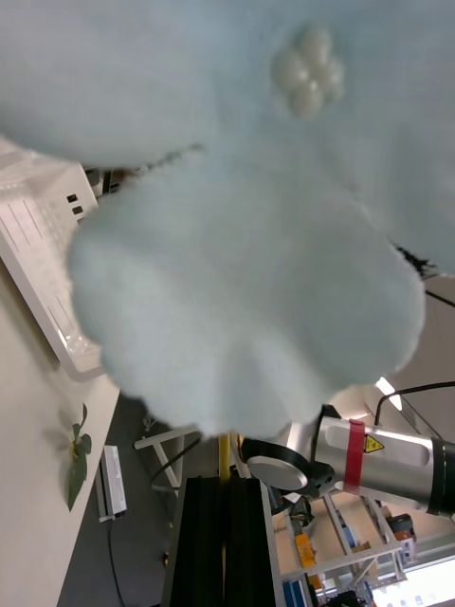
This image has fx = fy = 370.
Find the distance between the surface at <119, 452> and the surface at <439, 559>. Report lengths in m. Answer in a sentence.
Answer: It's about 4.480 m.
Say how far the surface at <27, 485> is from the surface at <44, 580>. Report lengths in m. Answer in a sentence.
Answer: The distance is about 0.114 m.
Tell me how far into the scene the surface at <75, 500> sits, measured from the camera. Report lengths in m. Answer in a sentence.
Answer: It's 0.562 m away.
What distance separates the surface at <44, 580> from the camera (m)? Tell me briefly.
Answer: Looks like 0.451 m.
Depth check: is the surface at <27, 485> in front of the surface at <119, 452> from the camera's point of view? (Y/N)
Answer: Y
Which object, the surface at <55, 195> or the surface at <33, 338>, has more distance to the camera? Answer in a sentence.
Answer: It would be the surface at <55, 195>.
